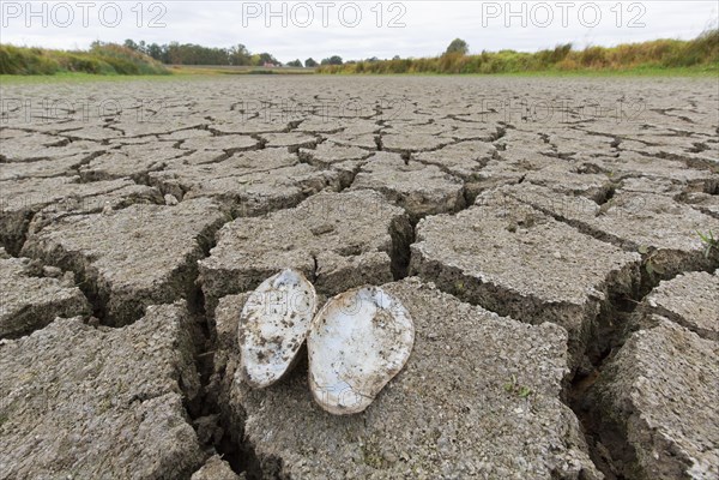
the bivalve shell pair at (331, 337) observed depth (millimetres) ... 489
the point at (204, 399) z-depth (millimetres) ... 497
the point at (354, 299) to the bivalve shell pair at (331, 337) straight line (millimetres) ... 39
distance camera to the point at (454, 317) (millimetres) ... 505
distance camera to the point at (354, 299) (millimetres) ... 499
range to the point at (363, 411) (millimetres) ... 479
